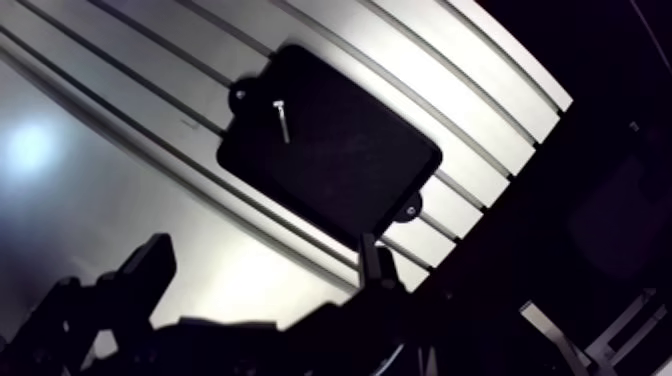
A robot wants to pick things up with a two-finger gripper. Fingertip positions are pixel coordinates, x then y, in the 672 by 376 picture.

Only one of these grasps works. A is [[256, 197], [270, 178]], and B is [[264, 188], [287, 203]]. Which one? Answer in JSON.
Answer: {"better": "A", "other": "too_narrow"}

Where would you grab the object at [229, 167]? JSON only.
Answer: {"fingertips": [[276, 211], [293, 192]]}

